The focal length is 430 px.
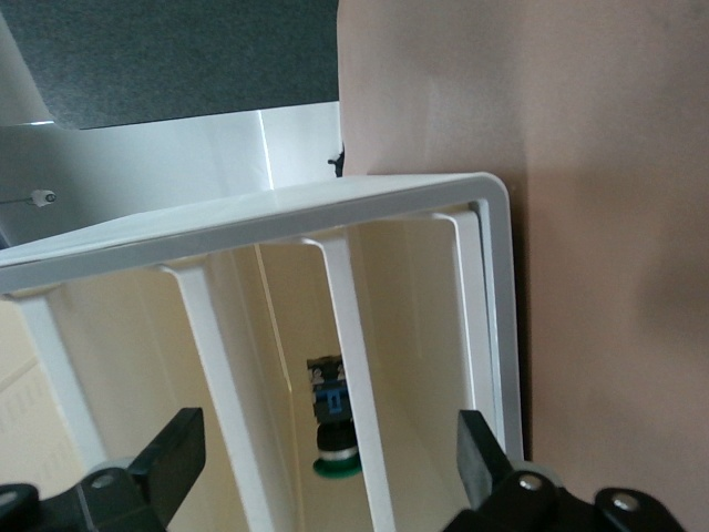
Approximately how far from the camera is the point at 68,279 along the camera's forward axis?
18.2 cm

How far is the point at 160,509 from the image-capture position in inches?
4.69

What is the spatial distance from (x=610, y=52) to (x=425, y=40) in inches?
6.74

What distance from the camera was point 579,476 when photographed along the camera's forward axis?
7.98 inches

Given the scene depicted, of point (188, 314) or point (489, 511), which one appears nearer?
point (489, 511)

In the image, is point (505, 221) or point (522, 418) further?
point (522, 418)

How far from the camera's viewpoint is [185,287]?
0.633ft

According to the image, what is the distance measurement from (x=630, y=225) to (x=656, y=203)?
0.042 ft

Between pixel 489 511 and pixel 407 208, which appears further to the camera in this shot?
pixel 407 208

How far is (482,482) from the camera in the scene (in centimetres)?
12.0

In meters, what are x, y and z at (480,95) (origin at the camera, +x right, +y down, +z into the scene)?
(0.067, -0.096, 0.234)

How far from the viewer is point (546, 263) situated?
201mm

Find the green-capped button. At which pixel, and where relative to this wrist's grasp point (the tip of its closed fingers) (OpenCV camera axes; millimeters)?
[332, 426], offset (-7, 45, 131)

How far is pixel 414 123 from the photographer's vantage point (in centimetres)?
33.7

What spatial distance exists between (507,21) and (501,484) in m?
0.196

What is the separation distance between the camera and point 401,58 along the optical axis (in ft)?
1.115

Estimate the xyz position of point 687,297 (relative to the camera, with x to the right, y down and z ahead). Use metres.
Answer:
(0.102, 0.008, 0.132)

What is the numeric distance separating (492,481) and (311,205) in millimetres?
129

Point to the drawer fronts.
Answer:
(411,333)
